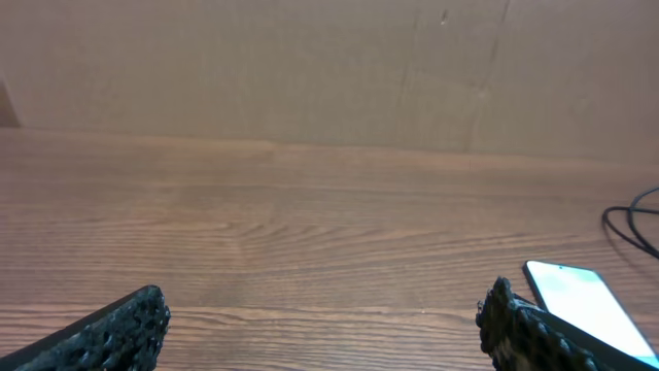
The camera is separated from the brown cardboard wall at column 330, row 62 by 56.0 cm.
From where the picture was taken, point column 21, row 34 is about 51.8 cm away.
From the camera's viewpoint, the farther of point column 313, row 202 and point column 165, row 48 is point column 165, row 48.
